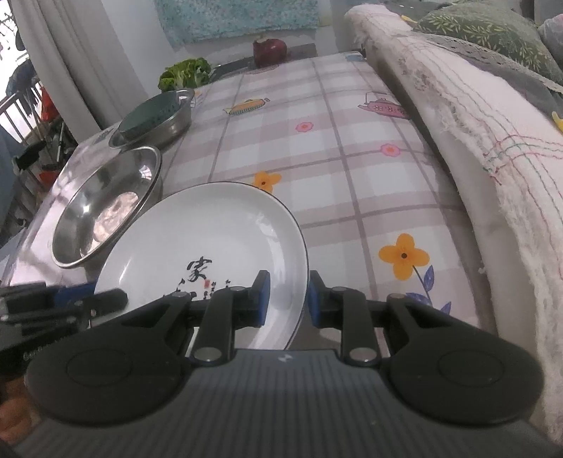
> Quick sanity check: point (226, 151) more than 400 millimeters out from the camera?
No
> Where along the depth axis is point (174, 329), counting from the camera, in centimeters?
7.1 centimeters
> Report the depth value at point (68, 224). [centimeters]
28.3 centimeters
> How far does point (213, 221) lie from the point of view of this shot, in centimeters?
19.7 centimeters
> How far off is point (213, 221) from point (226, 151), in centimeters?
14.1 centimeters
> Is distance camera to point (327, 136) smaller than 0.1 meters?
No
